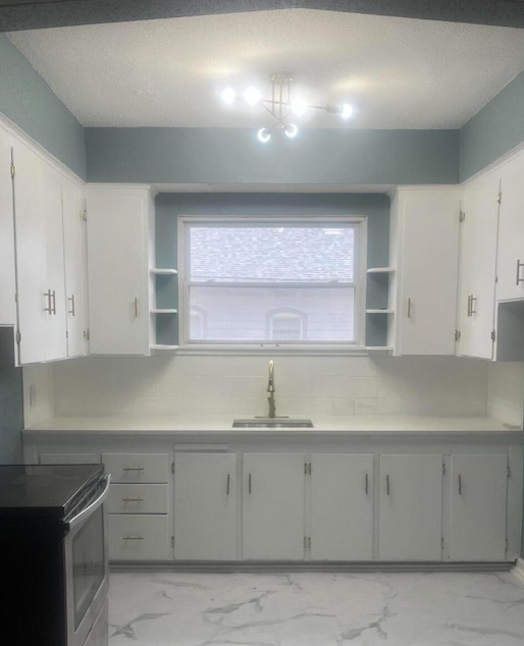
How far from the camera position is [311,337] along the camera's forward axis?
334cm

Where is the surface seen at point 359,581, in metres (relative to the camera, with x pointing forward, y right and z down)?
(2.64, 0.57, 1.51)

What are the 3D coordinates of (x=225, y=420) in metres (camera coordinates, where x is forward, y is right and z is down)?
(3.07, -0.24, 0.65)

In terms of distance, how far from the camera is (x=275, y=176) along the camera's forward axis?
9.94 feet

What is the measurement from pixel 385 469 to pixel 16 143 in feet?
8.38

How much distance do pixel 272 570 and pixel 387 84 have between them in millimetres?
2800

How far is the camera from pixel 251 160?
3.03 meters

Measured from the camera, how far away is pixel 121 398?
328 cm

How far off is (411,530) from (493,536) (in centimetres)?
50

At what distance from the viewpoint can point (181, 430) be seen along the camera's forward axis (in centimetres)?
275

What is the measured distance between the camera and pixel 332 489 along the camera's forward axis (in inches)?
108

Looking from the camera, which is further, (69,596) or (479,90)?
(479,90)

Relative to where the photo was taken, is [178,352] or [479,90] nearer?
[479,90]

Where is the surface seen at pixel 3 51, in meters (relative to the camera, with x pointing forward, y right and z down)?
(2.08, -1.10, -1.15)

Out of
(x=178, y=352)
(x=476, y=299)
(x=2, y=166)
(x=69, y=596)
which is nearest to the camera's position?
(x=69, y=596)

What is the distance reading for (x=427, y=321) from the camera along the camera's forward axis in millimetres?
2990

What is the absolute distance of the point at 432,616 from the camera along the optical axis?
90.7 inches

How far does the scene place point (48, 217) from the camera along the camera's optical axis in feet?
8.04

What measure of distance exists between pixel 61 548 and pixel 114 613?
1115mm

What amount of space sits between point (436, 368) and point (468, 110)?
163 centimetres

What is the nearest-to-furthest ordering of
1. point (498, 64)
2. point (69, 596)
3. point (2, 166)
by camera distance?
1. point (69, 596)
2. point (2, 166)
3. point (498, 64)

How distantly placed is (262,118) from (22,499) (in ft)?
7.86

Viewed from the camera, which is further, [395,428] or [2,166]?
[395,428]
